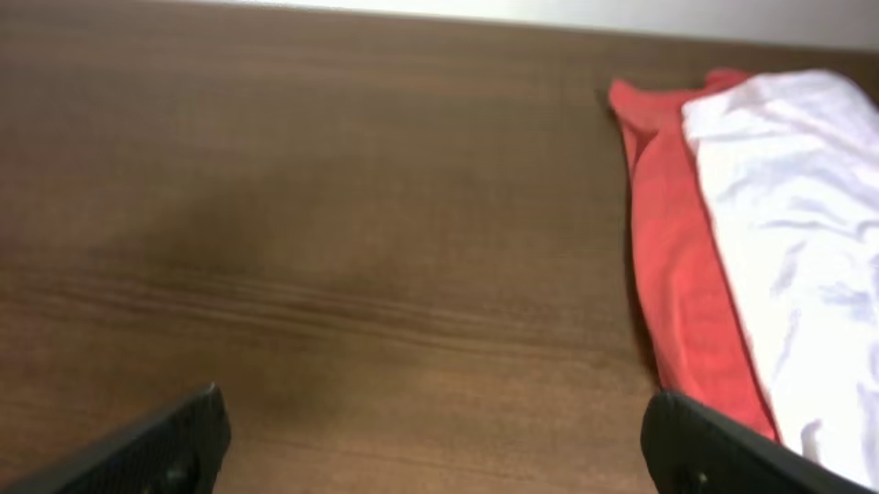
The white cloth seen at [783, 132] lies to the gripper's right.
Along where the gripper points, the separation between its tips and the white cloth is 32.3 centimetres.
